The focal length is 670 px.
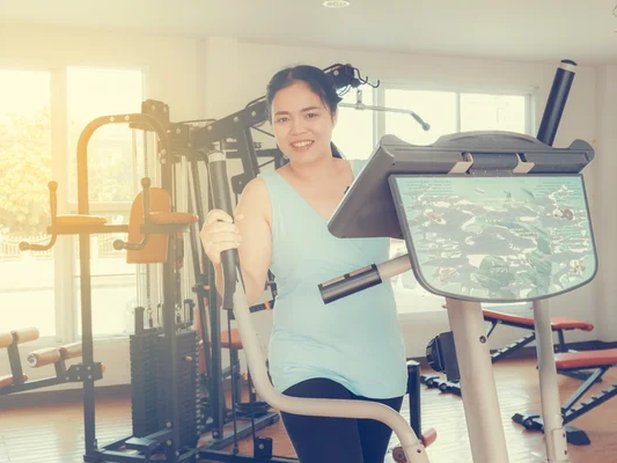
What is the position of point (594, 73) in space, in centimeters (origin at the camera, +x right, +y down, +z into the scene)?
(265, -146, 619)

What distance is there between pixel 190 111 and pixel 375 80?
156cm

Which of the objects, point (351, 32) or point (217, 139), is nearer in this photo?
point (217, 139)

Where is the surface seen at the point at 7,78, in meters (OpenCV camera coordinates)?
(-2.10, -1.07, 4.65)

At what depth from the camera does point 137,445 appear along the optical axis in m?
3.15

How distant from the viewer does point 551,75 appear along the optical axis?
19.7 ft

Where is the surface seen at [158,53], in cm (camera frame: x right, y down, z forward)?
(-110, -129, 486)

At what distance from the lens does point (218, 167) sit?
1043mm

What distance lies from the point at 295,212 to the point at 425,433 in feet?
5.63

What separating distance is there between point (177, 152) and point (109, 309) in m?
1.93

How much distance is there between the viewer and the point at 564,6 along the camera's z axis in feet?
13.7

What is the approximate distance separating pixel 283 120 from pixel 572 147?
62cm

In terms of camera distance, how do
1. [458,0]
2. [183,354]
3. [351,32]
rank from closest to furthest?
[183,354] → [458,0] → [351,32]

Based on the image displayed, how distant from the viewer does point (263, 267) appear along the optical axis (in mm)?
1386

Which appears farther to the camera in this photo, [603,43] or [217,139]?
[603,43]

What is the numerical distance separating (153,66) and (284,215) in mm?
3842

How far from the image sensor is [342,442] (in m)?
1.19

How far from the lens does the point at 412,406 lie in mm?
2241

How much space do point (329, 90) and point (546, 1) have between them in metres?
3.14

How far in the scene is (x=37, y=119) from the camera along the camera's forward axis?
4.72m

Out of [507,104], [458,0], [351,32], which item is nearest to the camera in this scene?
[458,0]

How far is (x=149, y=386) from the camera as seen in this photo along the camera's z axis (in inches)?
131

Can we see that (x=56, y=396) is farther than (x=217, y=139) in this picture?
Yes
